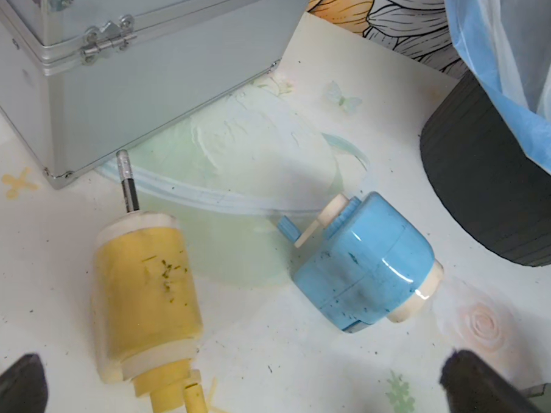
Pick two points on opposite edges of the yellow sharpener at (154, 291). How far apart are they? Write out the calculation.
True size ≈ 5.1 cm
Endpoints: (92, 296), (195, 288)
Apparent size = √((195 - 92)² + (296 - 288)²) = 103 px
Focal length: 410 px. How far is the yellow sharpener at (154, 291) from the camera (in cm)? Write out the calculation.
Distance from the camera = focal length · true size / apparent size = 410 · 5.1 / 103 = 20.3 cm
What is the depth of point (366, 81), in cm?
49.0
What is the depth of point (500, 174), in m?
0.352
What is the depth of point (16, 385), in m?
0.084
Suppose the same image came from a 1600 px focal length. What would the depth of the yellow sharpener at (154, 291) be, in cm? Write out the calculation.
Distance from the camera = focal length · true size / apparent size = 1600 · 5.1 / 103 = 79.2 cm
